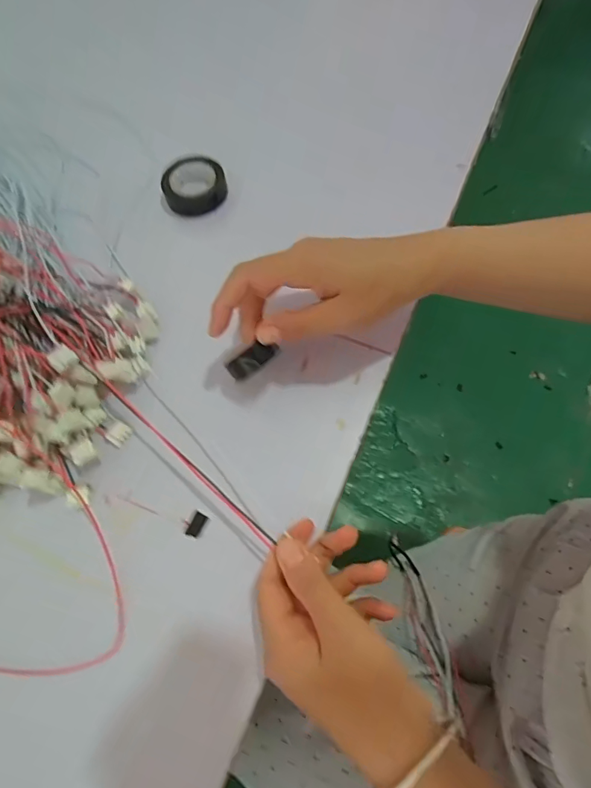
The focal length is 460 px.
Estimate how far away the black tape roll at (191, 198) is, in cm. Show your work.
Edge pixels: (160, 187), (227, 187)
Physical size ≈ 6.5 cm
Size in pixels = 227 - 160 = 67 px
Distance = focal length × physical size / size in pixels = 460 × 6.5 / 67 = 44.6 cm
